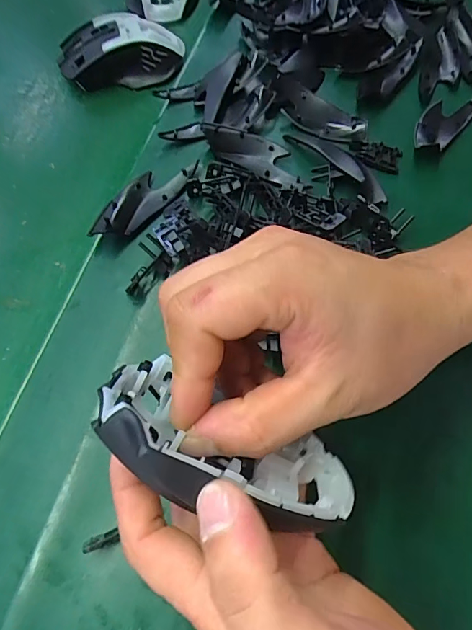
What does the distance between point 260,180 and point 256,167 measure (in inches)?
0.68

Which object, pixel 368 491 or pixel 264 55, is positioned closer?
pixel 368 491

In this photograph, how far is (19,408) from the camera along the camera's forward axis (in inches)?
10.82

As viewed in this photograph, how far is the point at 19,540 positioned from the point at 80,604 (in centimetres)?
4.9

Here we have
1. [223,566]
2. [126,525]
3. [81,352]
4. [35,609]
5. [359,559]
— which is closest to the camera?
[223,566]

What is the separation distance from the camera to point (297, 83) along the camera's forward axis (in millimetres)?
375

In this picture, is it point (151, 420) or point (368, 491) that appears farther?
point (368, 491)

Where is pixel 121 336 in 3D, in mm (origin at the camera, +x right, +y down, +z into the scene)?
(-78, 14, 293)

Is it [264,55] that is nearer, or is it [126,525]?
[126,525]

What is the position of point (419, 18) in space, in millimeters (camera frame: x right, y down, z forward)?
(174, -282, 413)

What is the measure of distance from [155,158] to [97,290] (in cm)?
12.3

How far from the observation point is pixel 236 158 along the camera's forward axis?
0.353 metres

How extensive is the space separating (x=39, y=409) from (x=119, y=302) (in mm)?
86

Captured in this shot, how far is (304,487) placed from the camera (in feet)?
0.693

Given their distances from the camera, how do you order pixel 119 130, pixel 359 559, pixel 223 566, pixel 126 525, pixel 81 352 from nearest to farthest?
pixel 223 566 → pixel 126 525 → pixel 359 559 → pixel 81 352 → pixel 119 130

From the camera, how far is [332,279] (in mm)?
162

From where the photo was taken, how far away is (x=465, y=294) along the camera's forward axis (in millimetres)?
198

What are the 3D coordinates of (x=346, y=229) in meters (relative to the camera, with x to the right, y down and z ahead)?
(0.083, -0.064, 0.325)

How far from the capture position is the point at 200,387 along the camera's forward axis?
0.164 m

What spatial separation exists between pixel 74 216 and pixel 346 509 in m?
0.285

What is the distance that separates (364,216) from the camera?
32.8 centimetres

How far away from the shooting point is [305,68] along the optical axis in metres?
0.391

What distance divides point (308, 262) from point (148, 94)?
30.8 cm
